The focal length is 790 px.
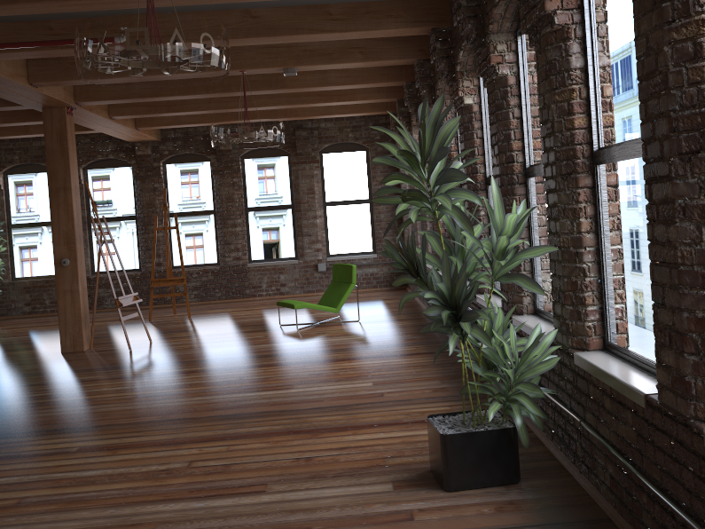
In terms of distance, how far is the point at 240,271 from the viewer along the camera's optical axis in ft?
48.8

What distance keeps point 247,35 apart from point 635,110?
433cm

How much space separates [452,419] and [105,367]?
5.38 meters

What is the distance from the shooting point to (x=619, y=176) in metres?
3.71

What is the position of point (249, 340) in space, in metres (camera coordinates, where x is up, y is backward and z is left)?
(-0.95, -9.96, 1.29)

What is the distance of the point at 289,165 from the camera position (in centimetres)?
1491

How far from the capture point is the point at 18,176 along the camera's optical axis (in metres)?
14.9

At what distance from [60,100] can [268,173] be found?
585 centimetres

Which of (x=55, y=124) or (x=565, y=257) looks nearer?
(x=565, y=257)

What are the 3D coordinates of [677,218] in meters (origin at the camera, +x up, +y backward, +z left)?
(0.16, -2.72, -1.14)

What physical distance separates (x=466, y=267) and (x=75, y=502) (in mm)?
2538

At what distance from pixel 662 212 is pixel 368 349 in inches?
237

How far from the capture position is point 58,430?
6158 millimetres

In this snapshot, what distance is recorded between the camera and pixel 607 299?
13.2 feet

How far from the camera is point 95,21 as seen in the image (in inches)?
153

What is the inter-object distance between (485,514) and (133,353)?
6630 millimetres

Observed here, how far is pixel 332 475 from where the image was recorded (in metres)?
4.61

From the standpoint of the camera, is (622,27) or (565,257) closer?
(622,27)

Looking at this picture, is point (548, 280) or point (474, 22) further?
point (474, 22)

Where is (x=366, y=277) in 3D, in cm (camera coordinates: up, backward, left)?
(-24, -1493, -27)

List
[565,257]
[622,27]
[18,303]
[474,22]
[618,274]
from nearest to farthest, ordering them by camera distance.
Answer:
[622,27], [618,274], [565,257], [474,22], [18,303]

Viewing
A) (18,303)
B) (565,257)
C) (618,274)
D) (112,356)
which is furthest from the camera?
(18,303)

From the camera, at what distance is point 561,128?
162 inches
